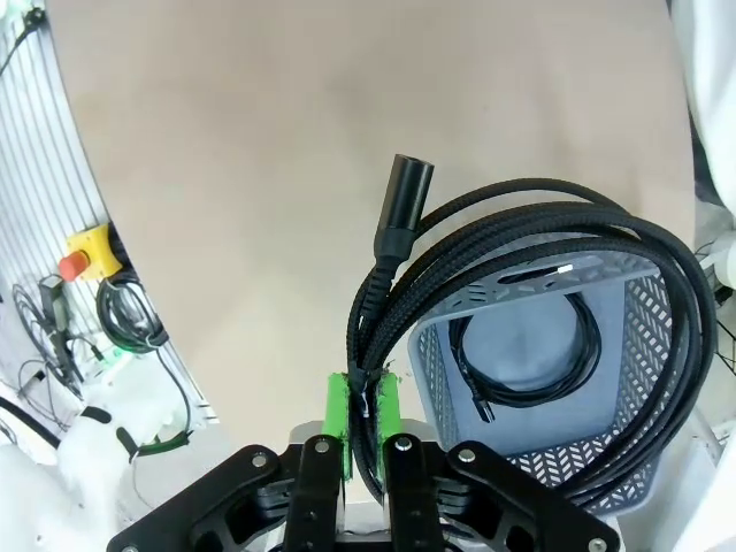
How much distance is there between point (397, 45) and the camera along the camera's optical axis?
29.9 centimetres

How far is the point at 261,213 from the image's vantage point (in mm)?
376

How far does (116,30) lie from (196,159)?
0.551 ft

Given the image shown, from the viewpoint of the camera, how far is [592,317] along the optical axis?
0.37m

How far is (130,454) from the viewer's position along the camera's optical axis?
1.784 ft

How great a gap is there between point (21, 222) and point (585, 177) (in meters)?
0.88

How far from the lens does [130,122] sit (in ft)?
1.13

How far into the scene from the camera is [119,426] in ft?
1.77

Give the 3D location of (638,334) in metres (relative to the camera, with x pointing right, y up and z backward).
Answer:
(0.269, -0.049, -0.347)

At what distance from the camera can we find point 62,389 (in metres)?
0.75

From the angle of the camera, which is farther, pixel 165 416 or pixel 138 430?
pixel 165 416

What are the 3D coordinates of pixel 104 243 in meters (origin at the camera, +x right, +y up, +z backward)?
(-0.388, 0.061, -0.527)

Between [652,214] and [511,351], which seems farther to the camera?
[511,351]

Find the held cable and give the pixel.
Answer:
(552, 220)

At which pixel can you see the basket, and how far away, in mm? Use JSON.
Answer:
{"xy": [644, 312], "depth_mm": 326}

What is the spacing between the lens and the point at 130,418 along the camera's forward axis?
0.57 meters

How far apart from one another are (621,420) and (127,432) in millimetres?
701

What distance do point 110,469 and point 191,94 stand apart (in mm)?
530

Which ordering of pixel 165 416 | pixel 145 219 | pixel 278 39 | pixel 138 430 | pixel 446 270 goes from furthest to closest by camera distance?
pixel 165 416 > pixel 138 430 > pixel 145 219 > pixel 278 39 > pixel 446 270
